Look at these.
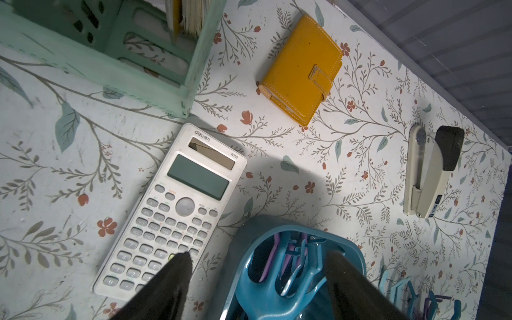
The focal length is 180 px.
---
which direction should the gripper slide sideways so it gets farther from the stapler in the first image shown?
left
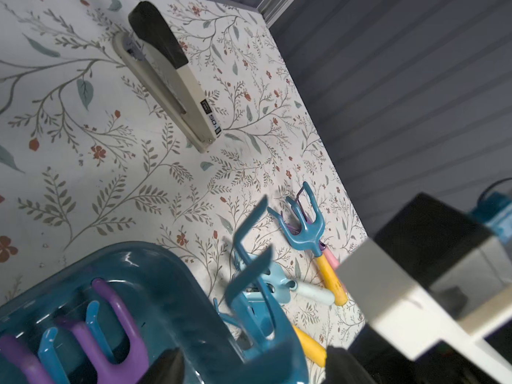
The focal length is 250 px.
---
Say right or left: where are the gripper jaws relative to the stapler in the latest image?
right
